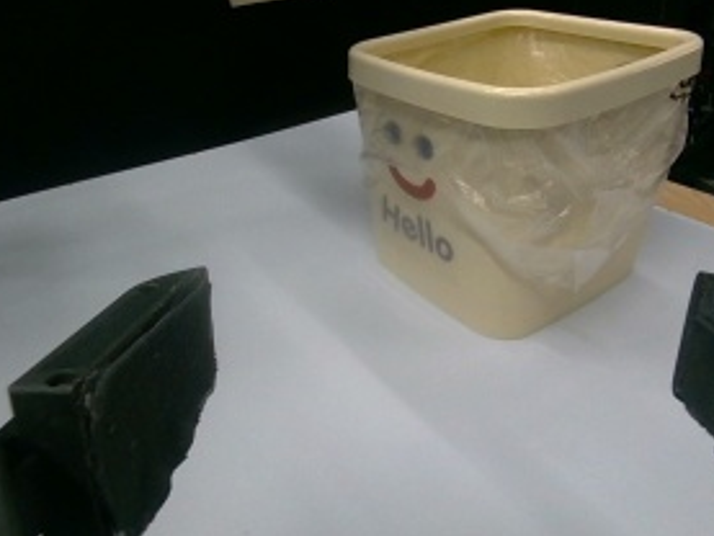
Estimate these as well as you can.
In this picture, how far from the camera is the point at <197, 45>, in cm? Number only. 85.4
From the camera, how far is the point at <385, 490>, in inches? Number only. 9.7
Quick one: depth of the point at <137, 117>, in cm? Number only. 85.3
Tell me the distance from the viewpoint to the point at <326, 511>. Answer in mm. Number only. 240
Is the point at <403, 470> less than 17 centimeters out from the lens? no
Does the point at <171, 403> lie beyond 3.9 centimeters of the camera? yes
